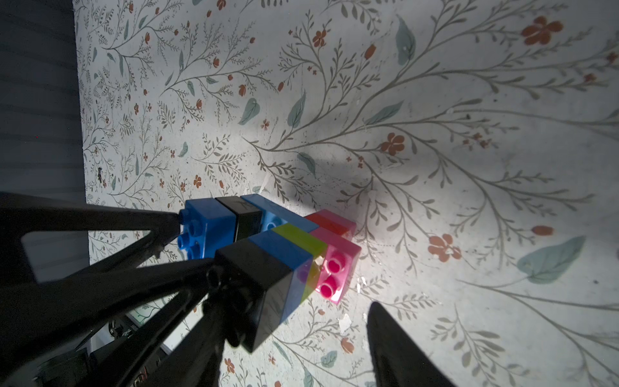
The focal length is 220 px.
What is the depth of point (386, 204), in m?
0.167
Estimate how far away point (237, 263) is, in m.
0.090
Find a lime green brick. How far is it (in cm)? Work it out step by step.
Location: (310, 243)
Edges: (281, 225), (324, 254)
Size in pixels = sqrt((324 - 281)^2 + (254 - 225)^2) = 52 px
Real size ≈ 3.0 cm
Distance = focal length * real size / size in pixels = 220 * 3.0 / 52 = 12.7 cm
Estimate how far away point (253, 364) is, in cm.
25.6
